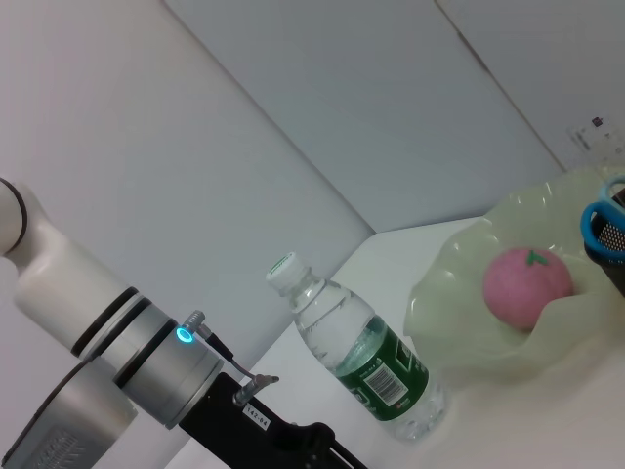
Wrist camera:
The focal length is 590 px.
**Question:** Which has the lower depth value, the fruit plate @ [459, 323] or the bottle @ [366, 362]? Tell me briefly.
**Answer:** Of the fruit plate @ [459, 323] and the bottle @ [366, 362], the shallower in depth is the bottle.

**Question:** the bottle @ [366, 362], width
Tell me briefly.
**Answer:** The breadth of the bottle @ [366, 362] is about 5.8 centimetres.

**Question:** Please tell me the depth of the pink peach @ [527, 285] as seen from the camera. Tell me briefly.
**Answer:** Looking through the camera, the pink peach @ [527, 285] is about 44.8 centimetres away.

**Question:** The bottle @ [366, 362], length end to end? Tell me briefly.
**Answer:** End to end, the bottle @ [366, 362] spans about 18.0 centimetres.

